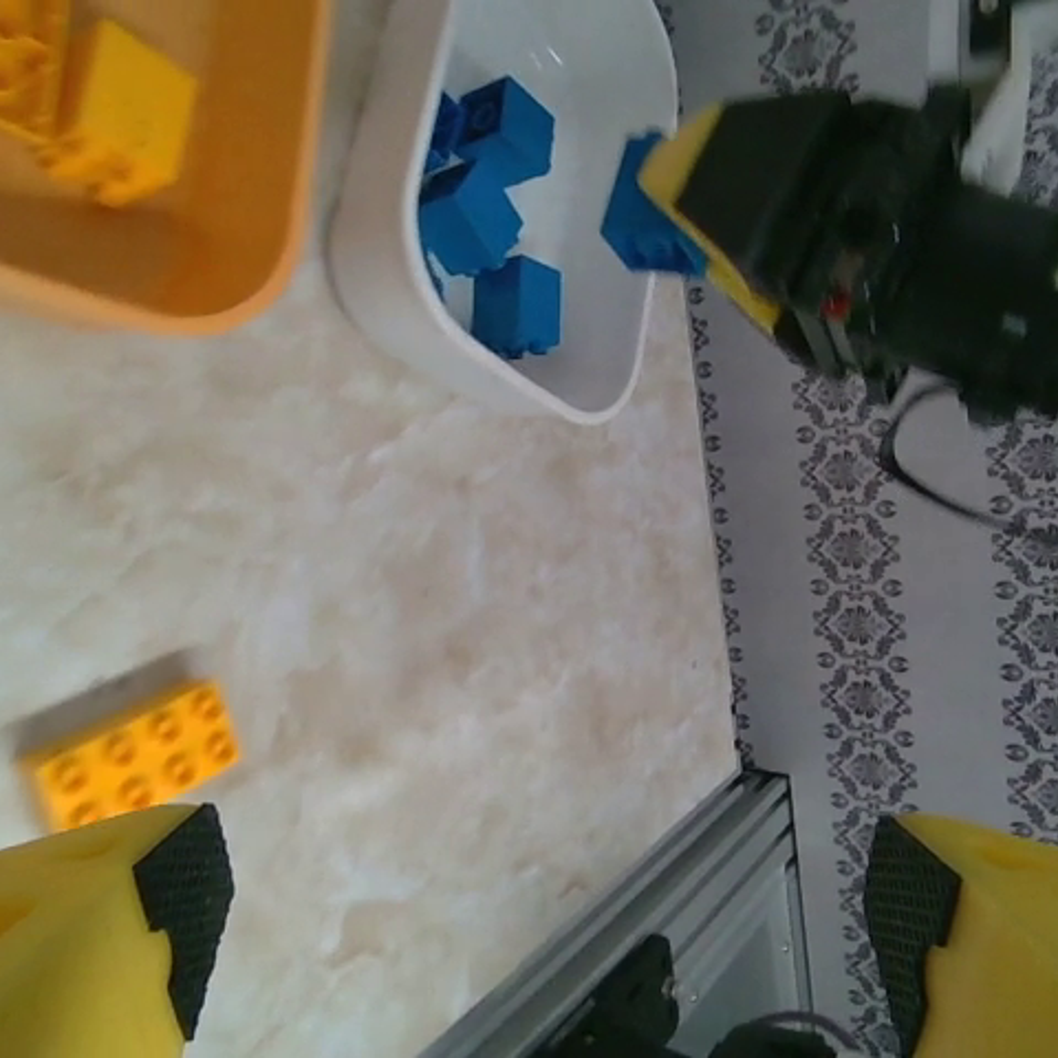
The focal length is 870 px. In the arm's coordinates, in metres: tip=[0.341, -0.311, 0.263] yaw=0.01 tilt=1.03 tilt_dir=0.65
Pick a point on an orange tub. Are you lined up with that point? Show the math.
Orange tub: at (195, 258)
Spot straight below the gripper: left of the image
Offset right in the image ≈ 0.083 m
Offset up in the image ≈ 0.149 m
Image right, in the arm's axes = (cos(yaw), sin(yaw)) = (cos(0.01), sin(0.01)) = (1.000, 0.010)
Image up, in the arm's axes = (-sin(yaw), cos(yaw)) = (-0.010, 1.000)
Move = offset right × image right + offset up × image up = 0.083 × (1.000, 0.010) + 0.149 × (-0.010, 1.000) = (0.082, 0.150) m
Goal = tip + move = (0.341, -0.311) + (0.082, 0.150) = (0.423, -0.161) m
Length of the move = √(0.082² + 0.150²) = 0.171 m
Lined up (within 0.02 m)? 0.171 ≥ 0.02, so no
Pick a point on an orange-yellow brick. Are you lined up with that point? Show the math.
Orange-yellow brick: at (142, 759)
Spot straight below the gripper: left of the image
Offset right in the image ≈ 0.075 m
Offset up in the image ≈ -0.023 m
Image right, in the arm's axes = (cos(yaw), sin(yaw)) = (cos(0.01), sin(0.01)) = (1.000, 0.010)
Image up, in the arm's axes = (-sin(yaw), cos(yaw)) = (-0.010, 1.000)
Move = offset right × image right + offset up × image up = 0.075 × (1.000, 0.010) + (-0.023) × (-0.010, 1.000) = (0.075, -0.022) m
Goal = tip + move = (0.341, -0.311) + (0.075, -0.022) = (0.416, -0.333) m
Length of the move = √(0.075² + (-0.022)²) = 0.078 m
Lined up (within 0.02 m)? 0.078 ≥ 0.02, so no
